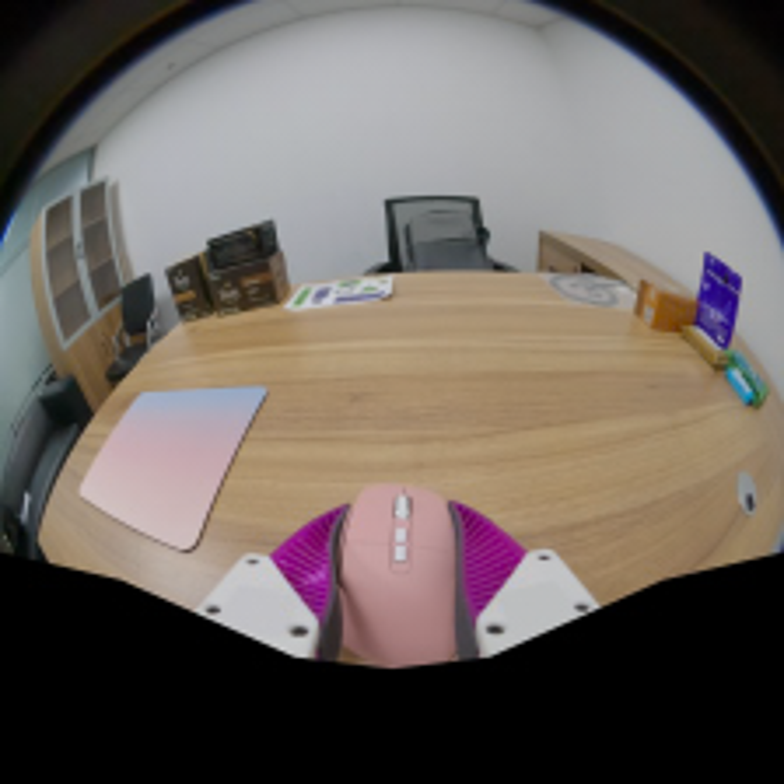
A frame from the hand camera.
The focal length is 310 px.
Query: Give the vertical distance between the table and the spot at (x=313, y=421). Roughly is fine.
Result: approximately 0.00 metres
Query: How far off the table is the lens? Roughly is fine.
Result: approximately 0.19 metres
